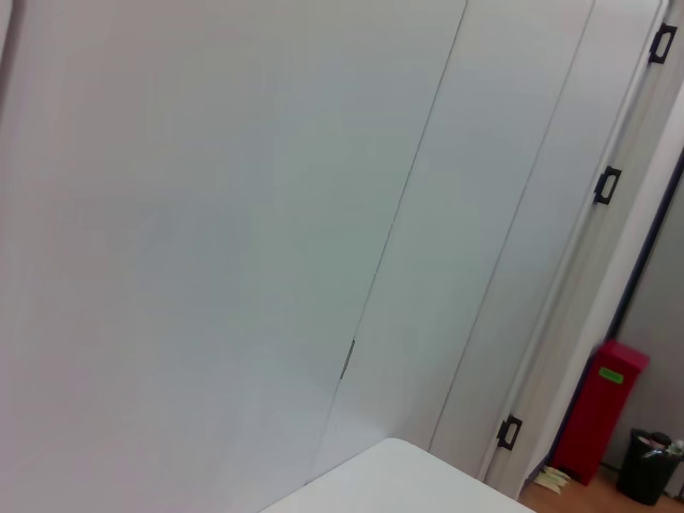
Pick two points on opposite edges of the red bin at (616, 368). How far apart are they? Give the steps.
Physical span: about 64.2 cm
Opposite edges: (566, 472), (627, 346)
Span in pixels = sqrt((627 - 566)^2 + (472 - 346)^2) = 140 px
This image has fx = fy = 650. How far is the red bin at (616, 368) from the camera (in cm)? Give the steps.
Depth = focal length * physical span / span in pixels = 650 * 64.2 / 140 = 298.1 cm
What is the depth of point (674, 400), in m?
3.085
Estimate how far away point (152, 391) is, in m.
0.395
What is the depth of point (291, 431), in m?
0.579
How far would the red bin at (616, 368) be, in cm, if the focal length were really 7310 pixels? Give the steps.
Depth = focal length * physical span / span in pixels = 7310 * 64.2 / 140 = 3352.2 cm
